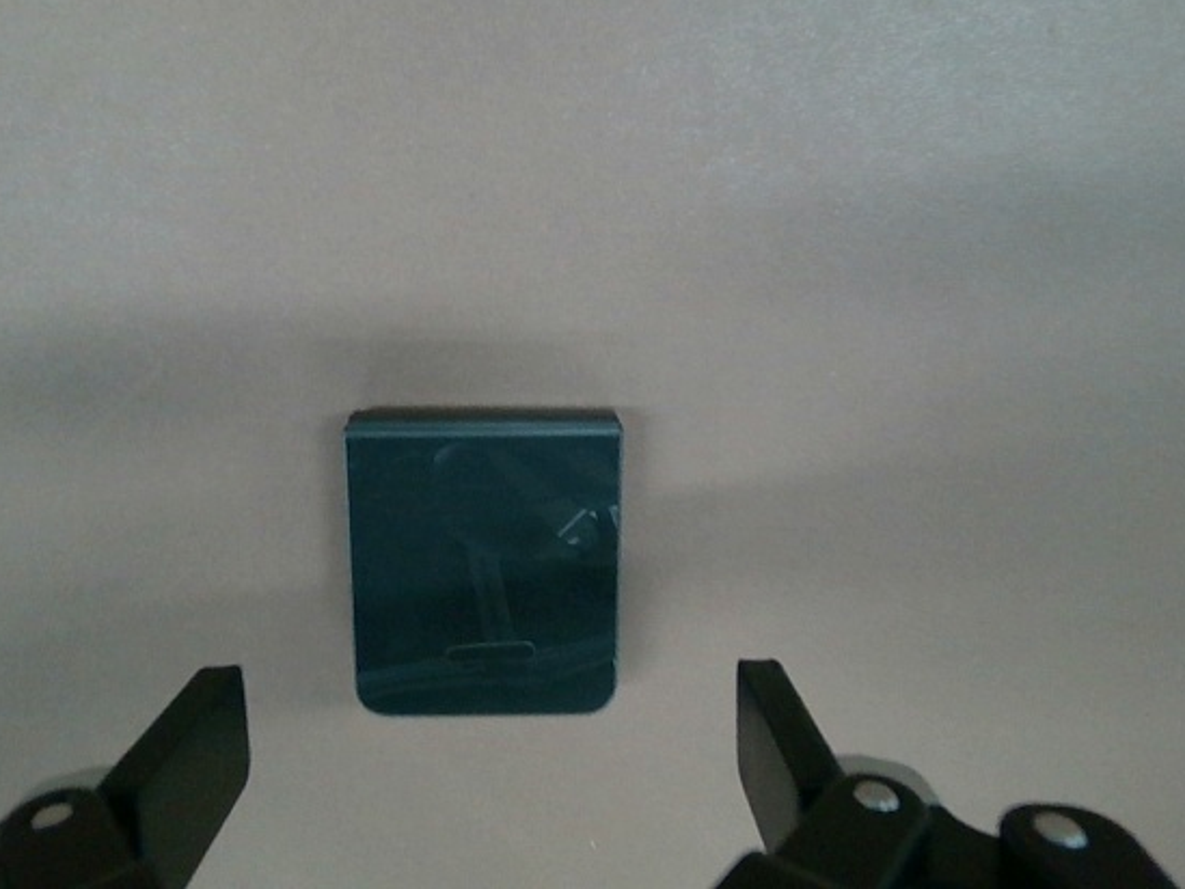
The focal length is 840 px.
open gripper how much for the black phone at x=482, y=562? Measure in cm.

6.8 cm

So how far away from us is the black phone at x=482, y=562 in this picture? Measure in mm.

214 mm

